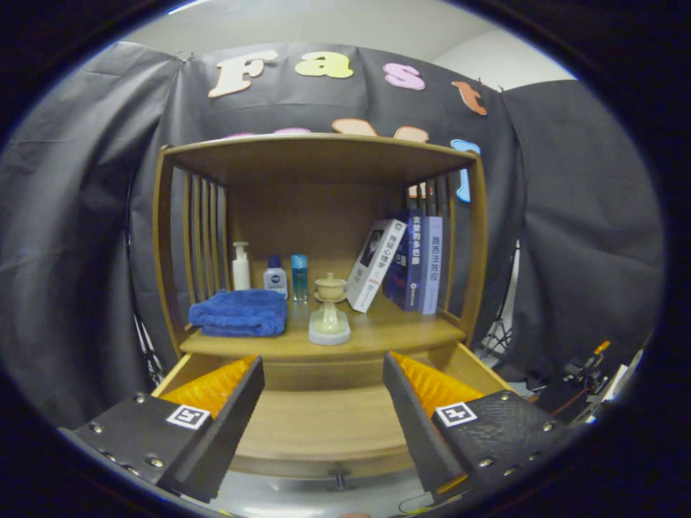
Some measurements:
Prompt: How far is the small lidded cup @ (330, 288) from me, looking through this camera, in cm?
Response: Somewhere near 58.6 cm.

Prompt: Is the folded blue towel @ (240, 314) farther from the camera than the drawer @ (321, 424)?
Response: yes

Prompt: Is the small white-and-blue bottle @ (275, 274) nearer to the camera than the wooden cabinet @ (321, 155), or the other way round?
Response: The wooden cabinet.

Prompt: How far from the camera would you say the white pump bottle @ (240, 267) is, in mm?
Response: Its depth is about 569 mm.

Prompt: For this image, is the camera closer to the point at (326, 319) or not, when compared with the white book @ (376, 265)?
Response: yes

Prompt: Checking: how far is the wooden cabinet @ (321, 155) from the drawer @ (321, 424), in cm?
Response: Somewhere around 53.3 cm.

